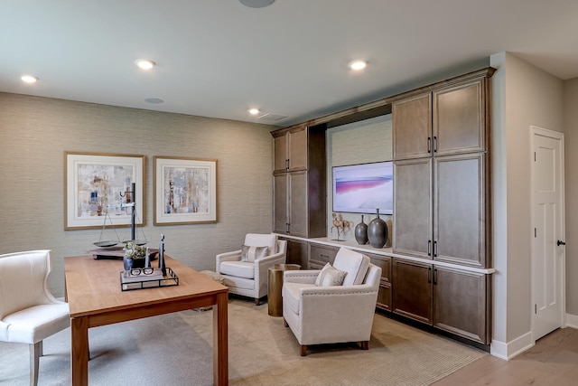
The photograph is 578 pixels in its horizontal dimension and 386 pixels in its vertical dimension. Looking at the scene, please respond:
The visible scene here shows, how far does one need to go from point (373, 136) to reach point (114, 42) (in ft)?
10.5

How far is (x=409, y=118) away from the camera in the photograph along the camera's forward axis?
371 centimetres

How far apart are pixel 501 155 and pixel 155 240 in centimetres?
441

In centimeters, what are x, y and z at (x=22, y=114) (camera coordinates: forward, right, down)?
(426, -324, -95)

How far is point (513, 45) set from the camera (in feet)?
9.59

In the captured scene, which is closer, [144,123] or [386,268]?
[386,268]

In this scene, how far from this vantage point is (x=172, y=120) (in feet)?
17.2

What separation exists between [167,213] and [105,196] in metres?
0.86

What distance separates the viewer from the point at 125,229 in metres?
4.89

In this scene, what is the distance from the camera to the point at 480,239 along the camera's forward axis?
3.11m

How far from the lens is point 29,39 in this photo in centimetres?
277

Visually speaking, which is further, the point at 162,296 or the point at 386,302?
the point at 386,302

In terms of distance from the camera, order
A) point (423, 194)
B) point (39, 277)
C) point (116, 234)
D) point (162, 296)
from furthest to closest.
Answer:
point (116, 234)
point (423, 194)
point (39, 277)
point (162, 296)

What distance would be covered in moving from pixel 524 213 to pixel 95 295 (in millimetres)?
3586

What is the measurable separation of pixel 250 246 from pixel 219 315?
2672mm

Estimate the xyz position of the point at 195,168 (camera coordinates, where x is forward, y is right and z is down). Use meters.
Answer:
(5.38, -1.44, -0.37)

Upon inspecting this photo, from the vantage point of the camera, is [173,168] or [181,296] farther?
[173,168]

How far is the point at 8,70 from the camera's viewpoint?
3.46 metres

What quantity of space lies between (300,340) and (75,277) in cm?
191

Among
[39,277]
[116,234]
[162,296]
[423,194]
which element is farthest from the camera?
[116,234]

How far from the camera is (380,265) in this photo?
4.03 metres

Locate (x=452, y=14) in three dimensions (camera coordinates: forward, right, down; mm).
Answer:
(2416, 1124, -1227)

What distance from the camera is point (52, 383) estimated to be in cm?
260
